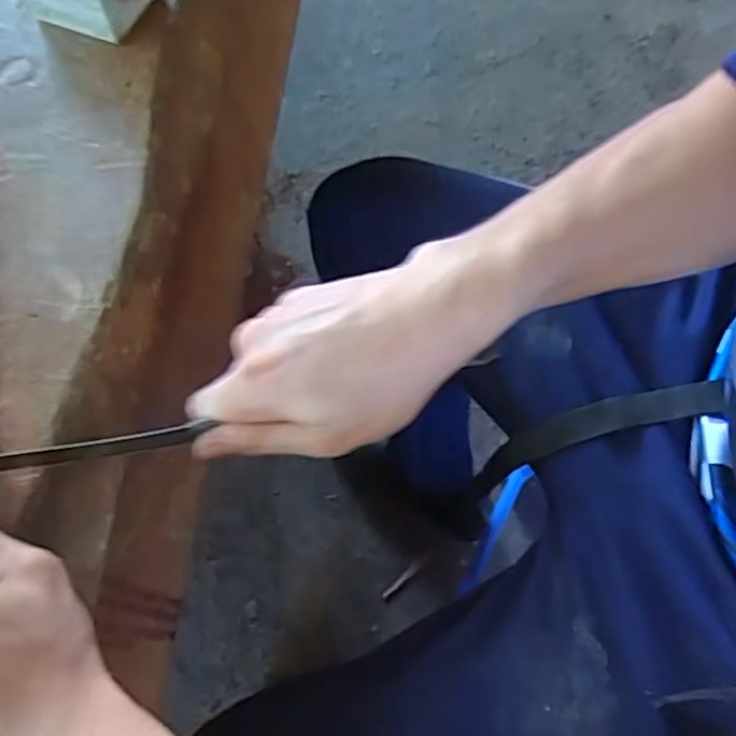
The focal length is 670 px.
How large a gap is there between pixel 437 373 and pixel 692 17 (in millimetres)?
1402

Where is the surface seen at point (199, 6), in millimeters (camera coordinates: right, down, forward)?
(-113, -240, 466)

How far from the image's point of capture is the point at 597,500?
0.443 metres

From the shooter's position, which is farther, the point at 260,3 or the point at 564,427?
the point at 260,3

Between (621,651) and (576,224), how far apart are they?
257mm

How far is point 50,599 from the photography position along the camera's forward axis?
26.3 cm

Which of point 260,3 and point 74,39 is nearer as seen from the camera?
point 74,39

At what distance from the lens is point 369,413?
0.959ft

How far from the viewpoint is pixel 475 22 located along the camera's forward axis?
1391 mm

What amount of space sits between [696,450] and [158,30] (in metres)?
0.444

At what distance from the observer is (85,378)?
34.2 centimetres

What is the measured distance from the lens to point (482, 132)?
128.6 cm

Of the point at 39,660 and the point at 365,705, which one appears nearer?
the point at 39,660

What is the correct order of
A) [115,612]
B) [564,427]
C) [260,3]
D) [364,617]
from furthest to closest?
1. [364,617]
2. [260,3]
3. [564,427]
4. [115,612]

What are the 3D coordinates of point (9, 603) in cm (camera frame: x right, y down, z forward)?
(-13.8, 9.1, 25.0)

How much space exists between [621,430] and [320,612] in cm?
62.4

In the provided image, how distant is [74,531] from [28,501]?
2.7 centimetres

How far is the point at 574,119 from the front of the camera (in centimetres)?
126.2

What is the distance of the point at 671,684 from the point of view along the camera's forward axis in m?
0.374

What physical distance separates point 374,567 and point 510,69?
98.7cm

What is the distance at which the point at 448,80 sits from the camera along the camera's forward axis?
52.97 inches

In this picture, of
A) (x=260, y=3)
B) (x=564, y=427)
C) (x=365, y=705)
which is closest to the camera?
(x=365, y=705)

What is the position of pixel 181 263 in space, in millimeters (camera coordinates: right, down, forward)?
(-116, -63, 419)
